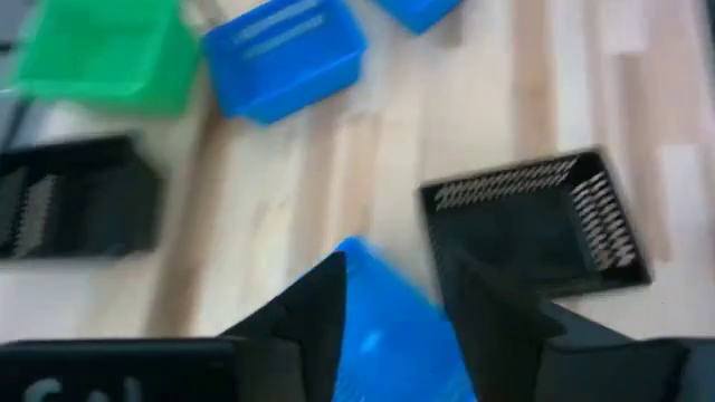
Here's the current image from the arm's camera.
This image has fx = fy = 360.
**How far off is the point at (606, 104) from whoever took this picture?
A: 7.6 centimeters
B: 77.2 centimeters
C: 35.6 centimeters
D: 16.4 centimeters**
C

**Next: the point at (676, 245) or the point at (678, 29), which is closer to the camera?
A: the point at (678, 29)
B: the point at (676, 245)**
B

**need distance the point at (449, 124) to the point at (270, 216)
A: 21.4 centimeters
B: 6.2 centimeters
C: 11.5 centimeters**
A

**Estimate how far from the lens the point at (508, 219) is.
A: 34.1 centimeters
B: 16.0 centimeters
C: 7.5 centimeters**
A

**Camera-to-point at (270, 216) range?
A: 59.5 centimeters
B: 39.2 centimeters
C: 90.4 centimeters**
B

